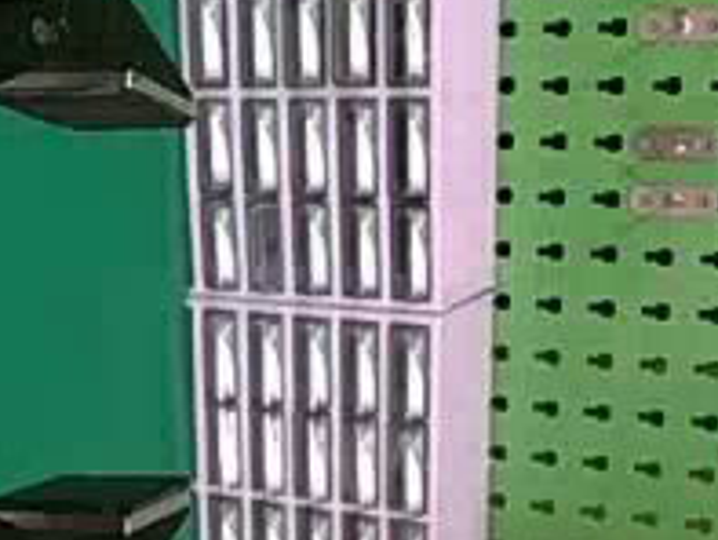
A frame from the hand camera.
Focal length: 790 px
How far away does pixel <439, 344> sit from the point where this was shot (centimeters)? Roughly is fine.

Approximately 61 cm.

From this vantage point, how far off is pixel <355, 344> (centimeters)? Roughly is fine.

Approximately 64 cm.

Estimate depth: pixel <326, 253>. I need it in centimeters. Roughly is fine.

Approximately 64 cm.

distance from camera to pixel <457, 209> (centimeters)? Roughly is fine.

Approximately 63 cm.

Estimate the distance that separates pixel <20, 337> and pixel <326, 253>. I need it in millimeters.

Approximately 214 mm.

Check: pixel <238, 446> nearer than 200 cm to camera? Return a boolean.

True

